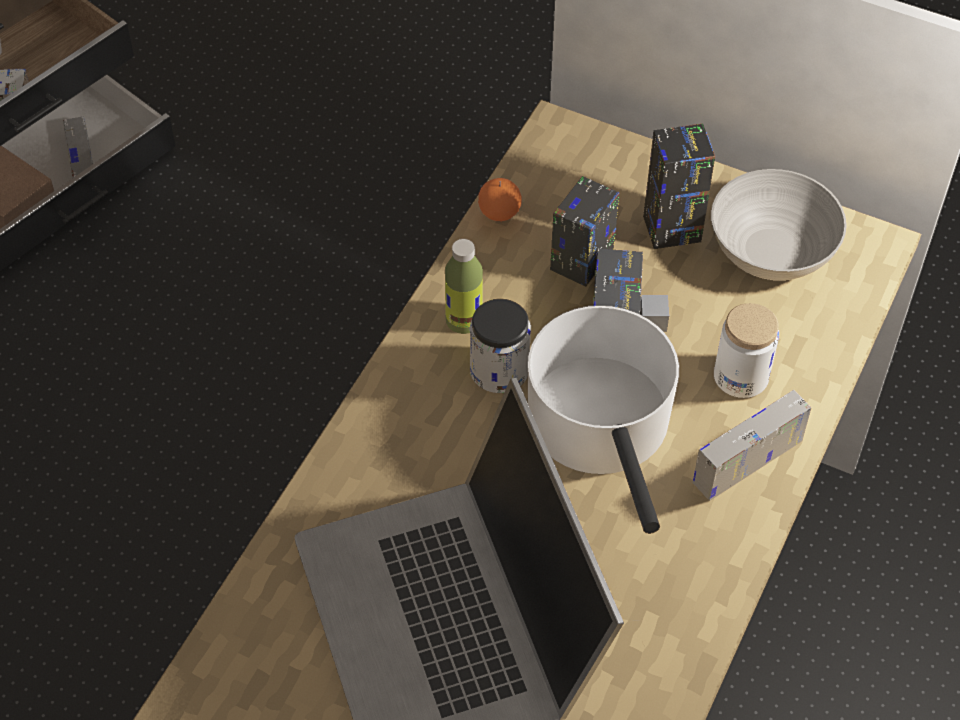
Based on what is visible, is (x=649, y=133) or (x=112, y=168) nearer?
(x=649, y=133)

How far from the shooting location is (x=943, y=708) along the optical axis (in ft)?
9.67

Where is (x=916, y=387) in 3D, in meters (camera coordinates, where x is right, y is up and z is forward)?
(0.841, -0.053, 3.342)

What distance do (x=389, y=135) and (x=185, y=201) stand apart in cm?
46.0

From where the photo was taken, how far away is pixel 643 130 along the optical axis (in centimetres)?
278.8

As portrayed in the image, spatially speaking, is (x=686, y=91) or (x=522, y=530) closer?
(x=522, y=530)

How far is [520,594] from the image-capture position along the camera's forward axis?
2.18 m

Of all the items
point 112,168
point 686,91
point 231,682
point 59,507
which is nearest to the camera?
point 231,682

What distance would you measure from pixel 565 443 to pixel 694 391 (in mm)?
230

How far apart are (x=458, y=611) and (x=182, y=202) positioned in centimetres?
166.7

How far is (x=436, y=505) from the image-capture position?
7.515 ft

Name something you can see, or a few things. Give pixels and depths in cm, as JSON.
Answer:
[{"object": "box", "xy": [583, 229], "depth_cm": 242.9}, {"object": "bowl", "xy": [778, 223], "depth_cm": 258.8}]

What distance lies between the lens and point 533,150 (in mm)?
2683

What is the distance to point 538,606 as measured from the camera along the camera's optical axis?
2.14m

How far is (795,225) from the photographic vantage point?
2582 millimetres

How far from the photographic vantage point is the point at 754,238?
2.57 metres

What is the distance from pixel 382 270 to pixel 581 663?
5.225ft

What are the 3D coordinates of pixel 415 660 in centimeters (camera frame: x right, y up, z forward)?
(-8.0, -37.4, 215.8)
